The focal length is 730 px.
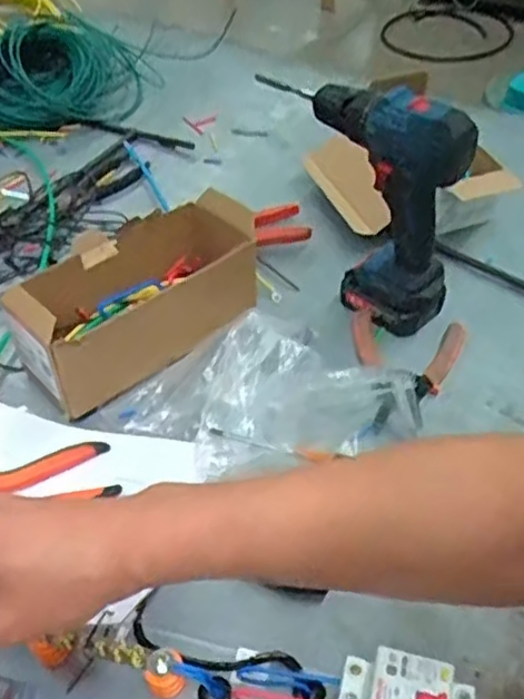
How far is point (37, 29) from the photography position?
1.116 m

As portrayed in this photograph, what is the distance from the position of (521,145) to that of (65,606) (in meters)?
0.848

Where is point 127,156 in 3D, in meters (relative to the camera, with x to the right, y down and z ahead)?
(-0.175, -0.250, 0.955)

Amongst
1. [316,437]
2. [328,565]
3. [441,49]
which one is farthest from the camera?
[441,49]

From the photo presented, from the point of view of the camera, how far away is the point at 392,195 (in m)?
0.672

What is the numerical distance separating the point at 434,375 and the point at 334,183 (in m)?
0.298

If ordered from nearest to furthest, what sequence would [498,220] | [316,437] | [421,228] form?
[316,437] → [421,228] → [498,220]

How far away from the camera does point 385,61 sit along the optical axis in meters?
2.654

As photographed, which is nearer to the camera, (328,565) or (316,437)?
(328,565)

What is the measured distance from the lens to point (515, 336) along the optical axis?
71.9 centimetres

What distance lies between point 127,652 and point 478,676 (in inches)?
9.25

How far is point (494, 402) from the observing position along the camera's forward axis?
0.659 metres

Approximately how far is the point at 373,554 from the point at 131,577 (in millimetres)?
122

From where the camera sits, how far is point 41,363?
25.36 inches

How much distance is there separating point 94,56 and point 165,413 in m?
0.662

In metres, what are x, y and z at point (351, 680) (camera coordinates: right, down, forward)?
(0.053, 0.198, 0.428)

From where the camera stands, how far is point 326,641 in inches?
20.18

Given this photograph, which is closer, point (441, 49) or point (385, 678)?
point (385, 678)

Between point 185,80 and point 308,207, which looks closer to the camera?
point 308,207

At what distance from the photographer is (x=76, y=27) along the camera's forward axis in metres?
1.111

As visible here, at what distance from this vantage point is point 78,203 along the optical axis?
0.885m

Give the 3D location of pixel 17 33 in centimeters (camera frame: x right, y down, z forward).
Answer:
(-32.3, -41.4, 97.4)

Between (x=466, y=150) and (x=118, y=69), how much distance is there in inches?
25.54
